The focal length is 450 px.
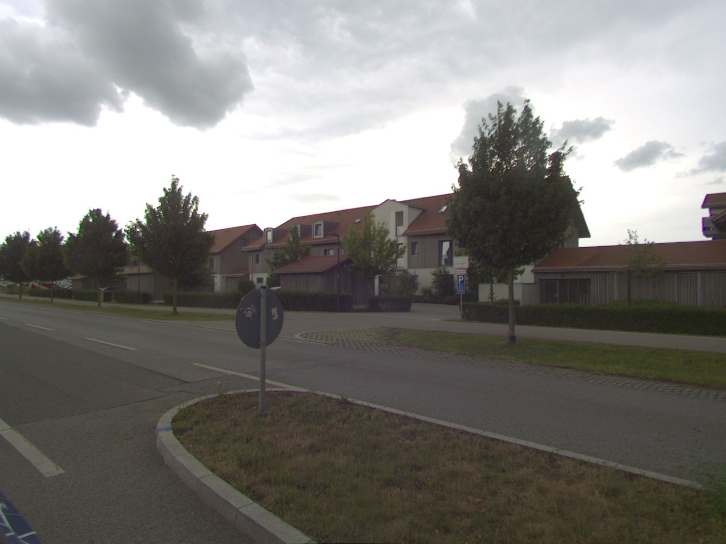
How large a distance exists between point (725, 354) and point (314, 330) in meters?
11.5

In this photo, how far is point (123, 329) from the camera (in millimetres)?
14940

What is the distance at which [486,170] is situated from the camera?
39.5 ft

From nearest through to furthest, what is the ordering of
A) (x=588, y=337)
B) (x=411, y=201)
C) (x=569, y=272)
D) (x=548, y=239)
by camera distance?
(x=548, y=239)
(x=588, y=337)
(x=569, y=272)
(x=411, y=201)

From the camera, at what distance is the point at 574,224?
11.4 m

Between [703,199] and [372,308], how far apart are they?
3355cm

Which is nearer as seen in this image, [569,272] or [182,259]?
[182,259]

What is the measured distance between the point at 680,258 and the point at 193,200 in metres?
30.1

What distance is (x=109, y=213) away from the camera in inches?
1327

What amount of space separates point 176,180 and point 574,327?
2096 cm

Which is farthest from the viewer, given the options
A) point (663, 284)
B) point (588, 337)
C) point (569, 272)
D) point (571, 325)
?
point (569, 272)

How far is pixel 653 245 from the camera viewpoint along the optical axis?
3278 centimetres

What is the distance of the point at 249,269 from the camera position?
186 feet

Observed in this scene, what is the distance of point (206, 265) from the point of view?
84.2 ft

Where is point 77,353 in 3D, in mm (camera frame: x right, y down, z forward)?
(-5829, 1624, 9064)

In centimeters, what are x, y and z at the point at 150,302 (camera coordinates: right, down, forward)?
(-1994, 275, 4186)

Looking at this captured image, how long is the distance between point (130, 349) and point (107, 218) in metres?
27.8

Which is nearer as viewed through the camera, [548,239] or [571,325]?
[548,239]

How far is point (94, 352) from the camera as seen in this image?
30.4ft

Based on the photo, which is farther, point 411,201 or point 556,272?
point 411,201

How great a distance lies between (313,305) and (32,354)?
17161mm

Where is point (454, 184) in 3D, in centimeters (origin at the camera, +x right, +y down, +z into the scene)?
(249, -233, 1242)

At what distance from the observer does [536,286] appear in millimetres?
33143
